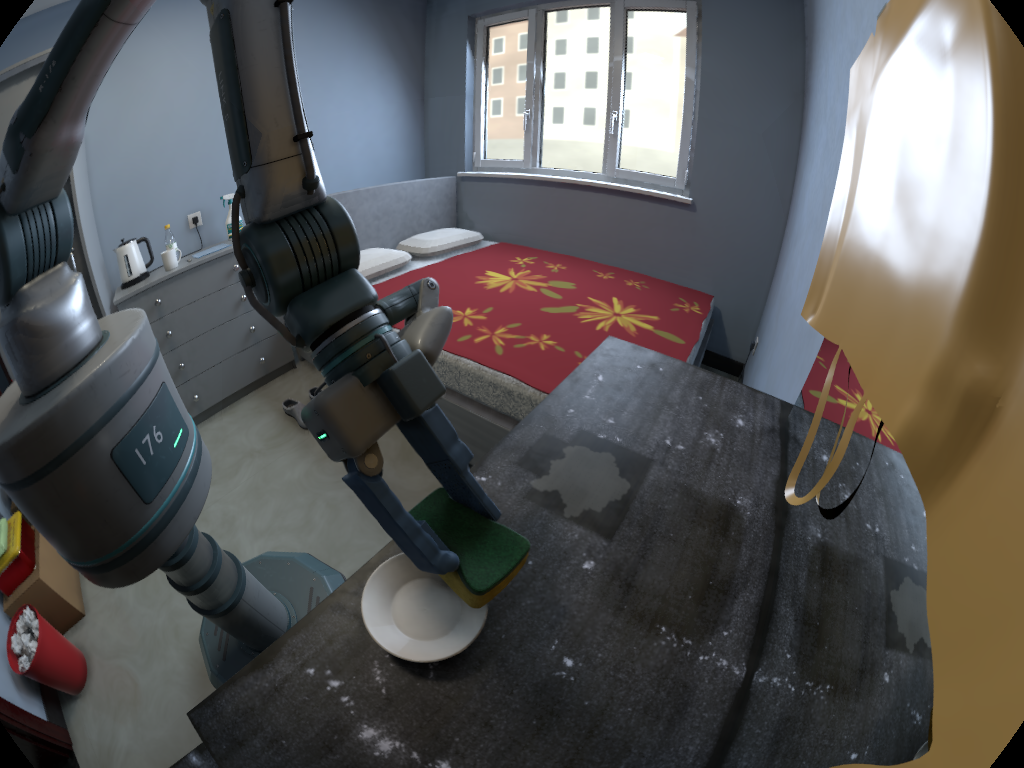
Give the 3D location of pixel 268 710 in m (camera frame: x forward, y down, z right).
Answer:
(0.172, 0.273, -0.204)

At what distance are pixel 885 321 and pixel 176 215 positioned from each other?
2578 millimetres

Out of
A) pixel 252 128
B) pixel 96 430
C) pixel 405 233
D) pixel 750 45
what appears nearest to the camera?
pixel 252 128

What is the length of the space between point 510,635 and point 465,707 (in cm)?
7.6

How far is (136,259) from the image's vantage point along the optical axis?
3.408 feet

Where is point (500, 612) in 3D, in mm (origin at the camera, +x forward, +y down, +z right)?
(284, 202, -10)

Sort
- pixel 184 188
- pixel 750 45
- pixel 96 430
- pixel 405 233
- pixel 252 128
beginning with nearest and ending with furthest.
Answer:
pixel 252 128, pixel 96 430, pixel 750 45, pixel 184 188, pixel 405 233

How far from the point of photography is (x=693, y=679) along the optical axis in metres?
0.218

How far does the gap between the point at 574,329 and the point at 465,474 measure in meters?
1.172

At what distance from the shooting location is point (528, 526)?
0.363m

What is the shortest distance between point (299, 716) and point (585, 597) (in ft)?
0.915

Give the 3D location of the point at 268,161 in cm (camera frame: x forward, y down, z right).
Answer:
(16.6, -13.9, -15.2)

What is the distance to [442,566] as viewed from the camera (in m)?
0.233

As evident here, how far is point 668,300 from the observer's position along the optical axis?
5.611ft

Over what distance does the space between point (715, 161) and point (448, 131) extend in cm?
194.1

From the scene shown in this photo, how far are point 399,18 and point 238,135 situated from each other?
10.182 feet

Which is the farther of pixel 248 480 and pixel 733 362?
pixel 733 362

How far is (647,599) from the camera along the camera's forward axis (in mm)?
290

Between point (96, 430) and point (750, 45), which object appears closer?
point (96, 430)

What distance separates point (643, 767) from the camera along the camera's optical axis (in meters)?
0.158

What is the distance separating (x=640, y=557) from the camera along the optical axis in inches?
12.95

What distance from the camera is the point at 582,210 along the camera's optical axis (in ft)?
7.040

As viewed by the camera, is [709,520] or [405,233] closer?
[709,520]
